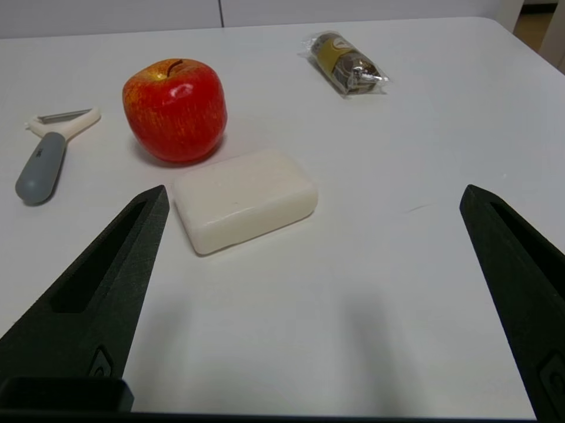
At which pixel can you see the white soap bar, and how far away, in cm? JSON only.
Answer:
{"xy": [245, 200], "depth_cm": 25.8}

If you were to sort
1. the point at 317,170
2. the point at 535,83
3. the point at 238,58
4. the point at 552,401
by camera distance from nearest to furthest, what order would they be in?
the point at 552,401 → the point at 317,170 → the point at 535,83 → the point at 238,58

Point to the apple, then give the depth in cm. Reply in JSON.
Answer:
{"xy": [175, 110], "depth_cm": 28.7}

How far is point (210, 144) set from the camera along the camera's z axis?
1.053 feet

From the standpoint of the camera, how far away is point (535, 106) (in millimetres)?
387

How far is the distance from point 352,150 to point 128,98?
0.190 meters

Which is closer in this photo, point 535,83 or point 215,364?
point 215,364

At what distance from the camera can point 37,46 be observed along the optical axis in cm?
55.8

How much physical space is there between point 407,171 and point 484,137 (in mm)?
94

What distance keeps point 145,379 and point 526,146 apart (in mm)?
351

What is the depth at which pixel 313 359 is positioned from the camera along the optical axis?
206 mm

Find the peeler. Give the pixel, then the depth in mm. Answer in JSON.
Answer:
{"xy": [48, 158], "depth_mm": 327}

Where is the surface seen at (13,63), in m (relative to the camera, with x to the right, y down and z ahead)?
(-0.365, -0.201, 0.517)

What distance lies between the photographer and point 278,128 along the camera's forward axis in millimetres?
374

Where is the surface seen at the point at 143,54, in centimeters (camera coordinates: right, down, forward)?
(-19.0, -21.5, 52.4)

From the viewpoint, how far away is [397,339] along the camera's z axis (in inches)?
8.33

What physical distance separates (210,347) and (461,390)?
0.132 meters

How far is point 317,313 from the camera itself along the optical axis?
0.737 ft

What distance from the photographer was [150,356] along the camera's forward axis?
21.1cm

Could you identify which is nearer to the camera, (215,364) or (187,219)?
(215,364)
